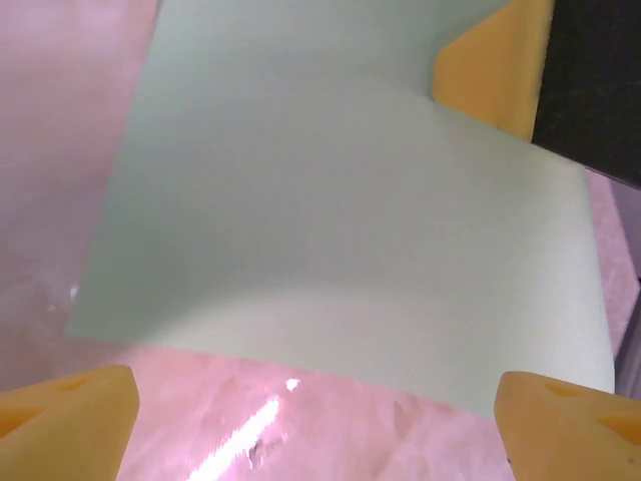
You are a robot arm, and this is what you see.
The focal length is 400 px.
[request] the depth at the spot at (338, 94)? [mm] No need to be exact. Tell me briefly.
[reply] Maybe 181 millimeters.
[request] Compared with the spot at (623, 286), is the spot at (50, 302) closer to the camera?
[reply] Yes
[request] Is the distance from the camera to the spot at (255, 393) smaller than the distance from the camera to the spot at (61, 177)?
[reply] No
[request] camera distance: the spot at (285, 109) less than the spot at (68, 308)?
[reply] No
